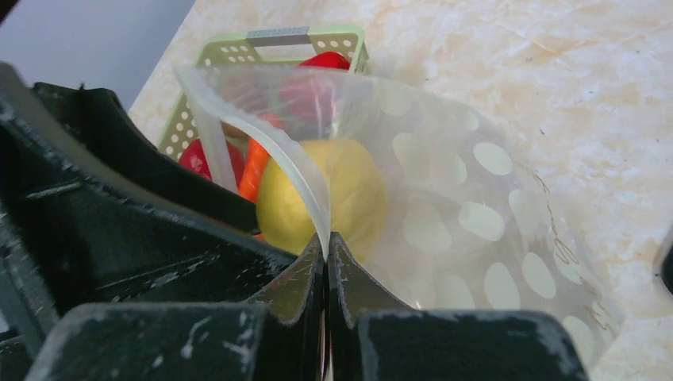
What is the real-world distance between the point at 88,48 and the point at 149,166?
50.2 centimetres

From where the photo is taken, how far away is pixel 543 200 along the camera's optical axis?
0.288m

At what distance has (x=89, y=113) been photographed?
0.173 metres

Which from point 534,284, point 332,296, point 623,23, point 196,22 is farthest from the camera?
point 196,22

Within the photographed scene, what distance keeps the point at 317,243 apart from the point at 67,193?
7.9 centimetres

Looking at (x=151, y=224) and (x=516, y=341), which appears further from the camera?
(x=151, y=224)

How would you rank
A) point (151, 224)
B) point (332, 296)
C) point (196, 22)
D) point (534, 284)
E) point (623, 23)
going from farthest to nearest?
point (196, 22)
point (623, 23)
point (534, 284)
point (151, 224)
point (332, 296)

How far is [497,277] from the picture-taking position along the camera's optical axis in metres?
0.260

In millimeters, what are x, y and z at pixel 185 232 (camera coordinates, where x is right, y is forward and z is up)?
(-52, 118, -14)

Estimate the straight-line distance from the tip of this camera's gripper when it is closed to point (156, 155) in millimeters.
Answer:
109

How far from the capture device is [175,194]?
19.2cm

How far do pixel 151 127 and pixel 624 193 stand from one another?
1.907 ft

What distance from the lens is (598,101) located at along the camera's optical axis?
0.306m

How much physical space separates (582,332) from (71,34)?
28.45 inches

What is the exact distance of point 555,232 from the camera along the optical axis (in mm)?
277

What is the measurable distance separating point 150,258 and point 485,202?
0.796 ft

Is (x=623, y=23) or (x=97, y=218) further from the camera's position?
(x=623, y=23)

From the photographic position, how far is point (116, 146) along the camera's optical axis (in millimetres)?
179

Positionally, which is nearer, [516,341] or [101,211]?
[516,341]

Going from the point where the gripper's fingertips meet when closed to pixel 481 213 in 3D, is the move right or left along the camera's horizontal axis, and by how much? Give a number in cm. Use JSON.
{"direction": "right", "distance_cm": 11.9}

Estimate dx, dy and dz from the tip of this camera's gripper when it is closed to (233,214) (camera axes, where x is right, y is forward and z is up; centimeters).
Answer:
(-5.8, 5.7, 0.7)

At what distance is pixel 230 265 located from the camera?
126mm

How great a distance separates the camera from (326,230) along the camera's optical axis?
134 millimetres

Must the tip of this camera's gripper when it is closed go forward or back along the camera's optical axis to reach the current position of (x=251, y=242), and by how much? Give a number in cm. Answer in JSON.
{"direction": "back", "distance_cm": 1.9}

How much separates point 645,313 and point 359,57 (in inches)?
12.02

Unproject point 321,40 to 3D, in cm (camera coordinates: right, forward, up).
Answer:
(-1.6, 34.2, 15.3)

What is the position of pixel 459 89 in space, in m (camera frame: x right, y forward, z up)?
(0.129, 0.360, 0.109)
